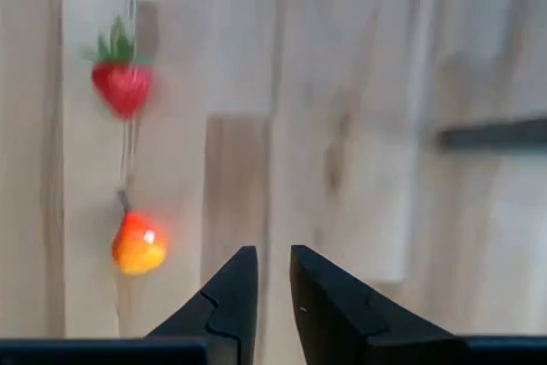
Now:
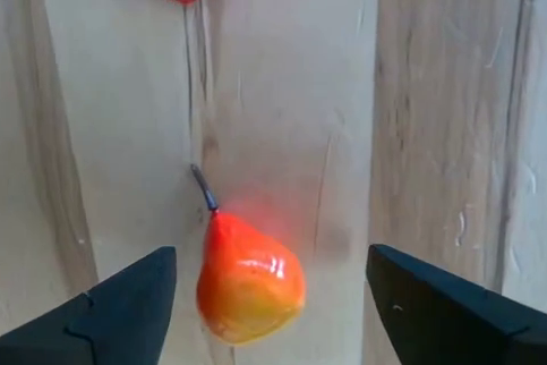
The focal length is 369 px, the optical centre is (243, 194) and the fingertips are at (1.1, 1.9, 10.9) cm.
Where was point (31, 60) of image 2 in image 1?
[52, 129]
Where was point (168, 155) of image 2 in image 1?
[110, 184]
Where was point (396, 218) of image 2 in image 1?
[216, 219]
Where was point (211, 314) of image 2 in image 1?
[116, 256]
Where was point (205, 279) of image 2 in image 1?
[117, 238]
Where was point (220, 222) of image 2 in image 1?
[128, 215]
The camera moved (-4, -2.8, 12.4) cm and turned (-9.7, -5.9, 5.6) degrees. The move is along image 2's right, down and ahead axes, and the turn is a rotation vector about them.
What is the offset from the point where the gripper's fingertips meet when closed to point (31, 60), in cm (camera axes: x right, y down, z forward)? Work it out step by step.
In image 1: (52, 129)
Lens distortion: too large to triangulate
Estimated depth ≈ 10.1 cm
Right of the camera = (x − centre x) × depth ÷ focal length = (31 − 243) × 10.1 ÷ 369 = -5.8 cm
Down from the camera = (y − centre y) × depth ÷ focal length = (60 − 194) × 10.1 ÷ 369 = -3.7 cm
From the fingertips = (right, down, depth) − fingertips = (-5.8, -3.7, 10.1) − (1.1, 1.9, 10.9) = (-6.9, -5.6, -0.8) cm
Between the fingers? no
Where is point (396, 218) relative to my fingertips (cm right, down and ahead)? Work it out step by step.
In image 1: (216, 219)
Lens distortion: small
Without the rotation = (216, 219) rotated by (9.7, 5.9, -5.6) degrees = (254, 157)
Shift in x = 254 − 396 = -142 px
Pixels from centre = 254 − 243 = 11 px
Depth = (focal length × move right − pixels from centre × move ahead) ÷ shift = (369 × (-4) − 11 × 12.4) ÷ (-142) = (-1476 − 136.4) ÷ (-142) = -1612.4 ÷ (-142) = 11.4 cm
Right of the camera = (x − centre x) × depth ÷ focal length = (396 − 243) × 11.4 ÷ 369 = 4.7 cm
Down from the camera = (y − centre y) × depth ÷ focal length = (218 − 194) × 11.4 ÷ 369 = 0.7 cm
From the fingertips = (right, down, depth) − fingertips = (4.7, 0.7, 11.4) − (1.1, 1.9, 10.9) = (3.6, -1.2, 0.5) cm
Between the fingers? maybe
